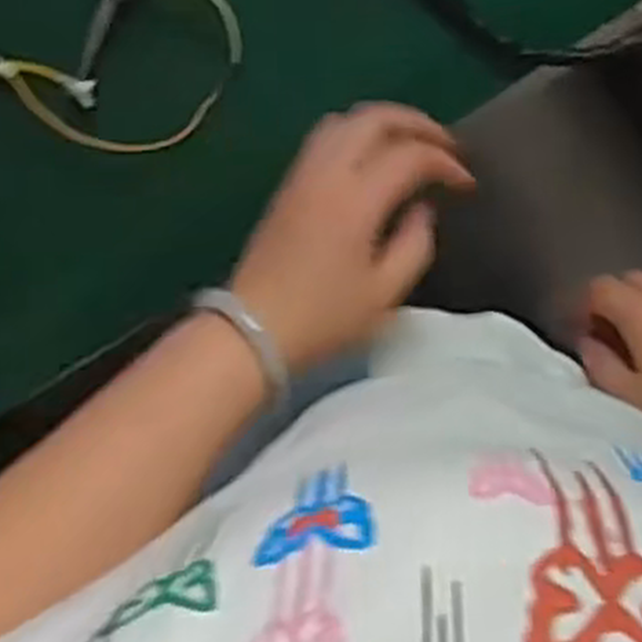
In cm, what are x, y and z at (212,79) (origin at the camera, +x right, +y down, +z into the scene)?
(-5.9, -13.3, 57.7)

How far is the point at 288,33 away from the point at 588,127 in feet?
3.178

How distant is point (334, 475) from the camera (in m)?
0.300

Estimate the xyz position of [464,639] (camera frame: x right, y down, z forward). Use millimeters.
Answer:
(33, 71, 243)

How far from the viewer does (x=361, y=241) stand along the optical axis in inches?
18.68

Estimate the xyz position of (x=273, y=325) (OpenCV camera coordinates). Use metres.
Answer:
(-0.021, 0.001, 0.475)

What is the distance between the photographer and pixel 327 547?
266mm

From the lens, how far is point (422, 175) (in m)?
0.486

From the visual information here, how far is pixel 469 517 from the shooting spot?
0.882 feet

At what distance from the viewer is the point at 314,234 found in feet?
1.567

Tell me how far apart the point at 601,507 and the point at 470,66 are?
33.4 cm

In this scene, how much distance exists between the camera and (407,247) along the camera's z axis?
0.491m

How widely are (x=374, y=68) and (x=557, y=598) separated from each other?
0.373 meters

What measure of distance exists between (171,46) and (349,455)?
0.333m

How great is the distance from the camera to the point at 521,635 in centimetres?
24.4

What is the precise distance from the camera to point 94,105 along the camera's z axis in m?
0.577
